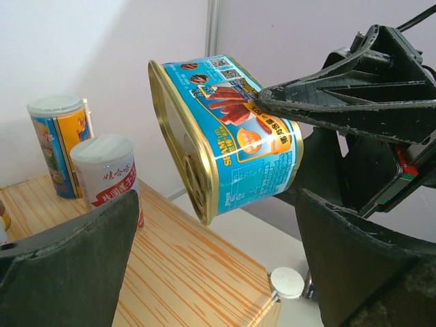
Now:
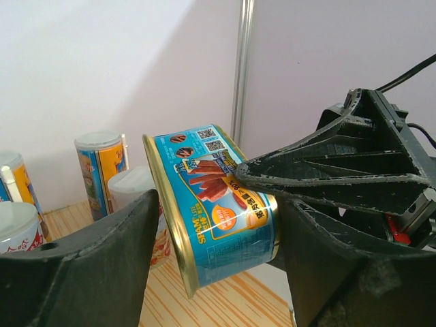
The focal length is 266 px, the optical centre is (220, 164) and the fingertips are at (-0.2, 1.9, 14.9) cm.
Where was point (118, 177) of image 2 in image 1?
[82, 146]
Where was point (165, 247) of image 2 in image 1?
[138, 219]
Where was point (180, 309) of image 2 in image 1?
[157, 281]
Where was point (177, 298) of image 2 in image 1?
[154, 270]
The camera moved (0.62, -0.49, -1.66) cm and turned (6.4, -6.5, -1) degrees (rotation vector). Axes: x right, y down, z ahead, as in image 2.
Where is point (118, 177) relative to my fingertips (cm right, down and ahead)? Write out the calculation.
Same point in image 1: (82, 146)
Lens distortion: small
Corrected for the turn = (82, 146) rotated by (-6.4, 6.5, 1) degrees = (119, 174)
Disparity in y = 174 − 177 = -3 px, too small to triangulate
Depth by eye ≈ 33.4 cm
Right of the camera = (x − centre x) × depth / focal length = (118 − 220) × 33.4 / 266 = -12.8 cm
Down from the camera = (y − centre y) × depth / focal length = (177 − 164) × 33.4 / 266 = 1.6 cm
Offset = (right, down, depth) − fingertips = (-12.8, 1.6, 33.4) − (-0.2, 1.9, 14.9) = (-12.6, -0.3, 18.5) cm
Would closing now pinch that exact spot? no
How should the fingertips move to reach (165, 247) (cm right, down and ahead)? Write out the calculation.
Same point in image 1: (138, 219)
Lens distortion: small
Corrected for the turn = (138, 219) rotated by (-6.4, 6.5, 1) degrees = (167, 248)
Disparity in x = 167 − 165 = 2 px, too small to triangulate
Depth by eye ≈ 35.9 cm
Right of the camera = (x − centre x) × depth / focal length = (165 − 220) × 35.9 / 266 = -7.4 cm
Down from the camera = (y − centre y) × depth / focal length = (247 − 164) × 35.9 / 266 = 11.2 cm
Offset = (right, down, depth) − fingertips = (-7.4, 11.2, 35.9) − (-0.2, 1.9, 14.9) = (-7.2, 9.3, 21.0) cm
Would closing now pinch that exact spot? no
